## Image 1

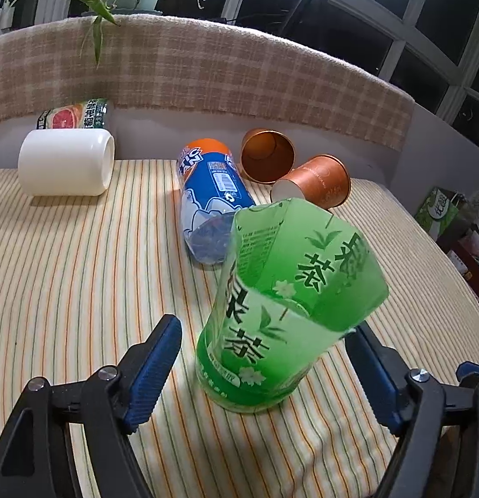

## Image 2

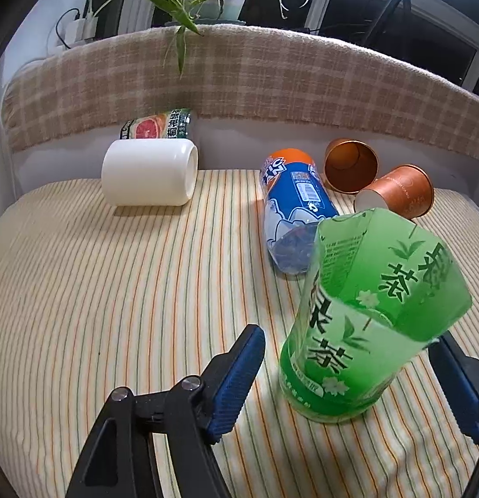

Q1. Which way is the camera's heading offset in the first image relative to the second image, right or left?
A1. right

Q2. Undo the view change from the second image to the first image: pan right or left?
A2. left

